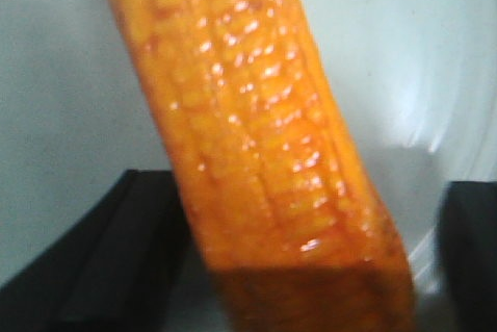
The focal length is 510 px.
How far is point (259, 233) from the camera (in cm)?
9.2
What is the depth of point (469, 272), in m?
0.093
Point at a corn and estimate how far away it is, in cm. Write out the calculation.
Position in the image: (298, 241)
Endpoints: (165, 144), (326, 79)
Apparent size = √((326 − 165)² + (144 − 79)²) = 174 px
Physical size ≈ 3.2 cm
Depth = focal length × physical size ÷ apparent size = 510 × 3.2 ÷ 174 = 9.4 cm
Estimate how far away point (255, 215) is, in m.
0.092
